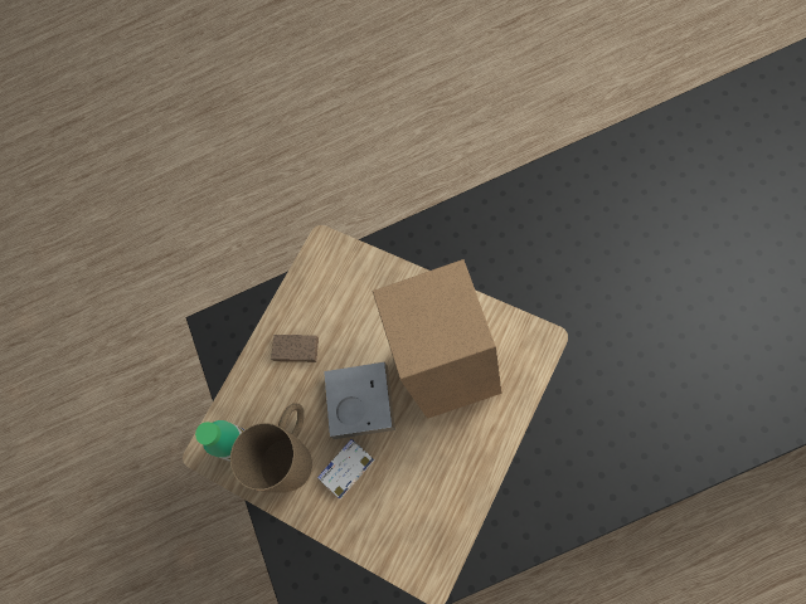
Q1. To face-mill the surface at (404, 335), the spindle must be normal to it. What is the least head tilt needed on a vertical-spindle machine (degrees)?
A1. 0

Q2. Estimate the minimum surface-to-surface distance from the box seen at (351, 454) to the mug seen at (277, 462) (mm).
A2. 14

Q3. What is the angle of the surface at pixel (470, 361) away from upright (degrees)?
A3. 1

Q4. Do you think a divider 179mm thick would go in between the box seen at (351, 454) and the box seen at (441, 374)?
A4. no

